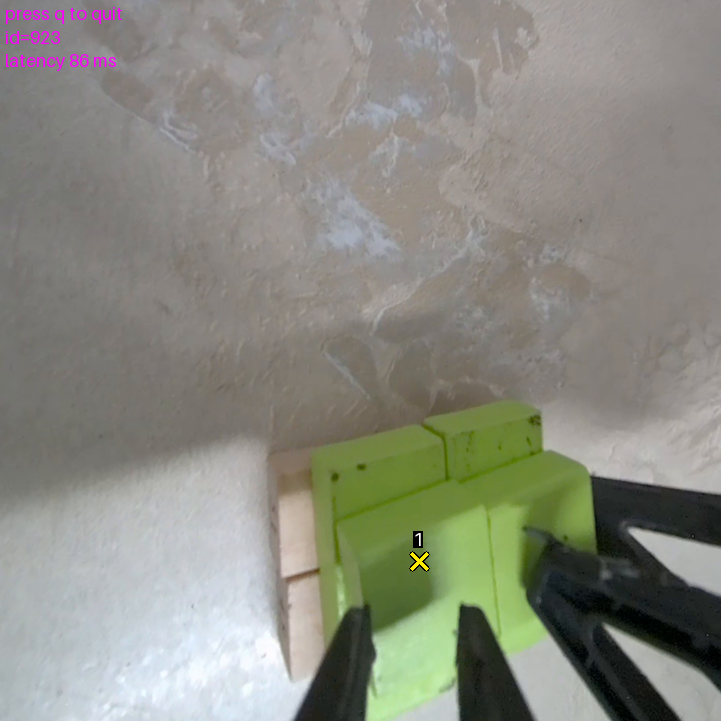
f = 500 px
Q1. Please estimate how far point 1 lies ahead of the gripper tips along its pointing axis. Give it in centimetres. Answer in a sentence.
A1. Projected onto the approach axis, the distance from the fingertips to point 1 comes to 1 cm.

